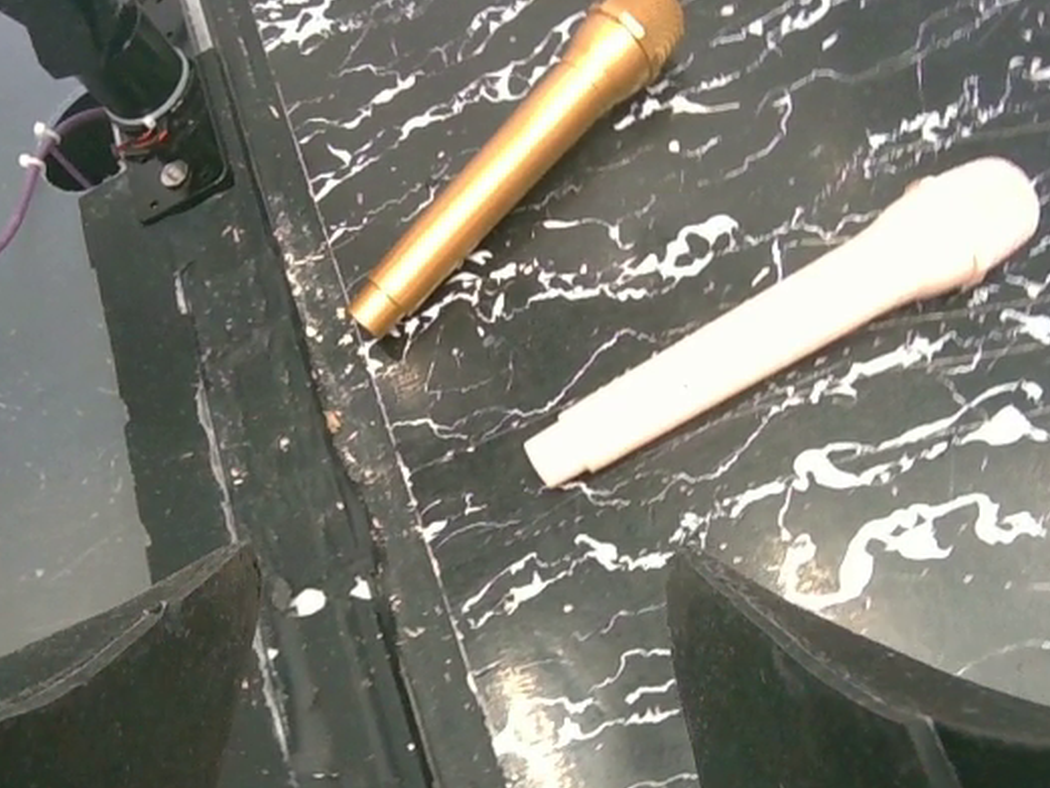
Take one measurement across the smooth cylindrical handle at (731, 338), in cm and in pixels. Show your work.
True size ≈ 22.8 cm
Edges: (534, 436), (1033, 189)
Size in the image = sqrt((1033 - 534)^2 + (436 - 189)^2) = 557 px
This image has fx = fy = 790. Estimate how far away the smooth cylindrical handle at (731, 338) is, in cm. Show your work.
Depth = focal length * true size / size in the image = 790 * 22.8 / 557 = 32.3 cm
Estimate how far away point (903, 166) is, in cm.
37.6
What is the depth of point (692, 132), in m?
0.42
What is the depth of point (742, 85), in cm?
41.6
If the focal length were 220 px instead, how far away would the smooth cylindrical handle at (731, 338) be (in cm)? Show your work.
Depth = focal length * true size / size in the image = 220 * 22.8 / 557 = 9.0 cm
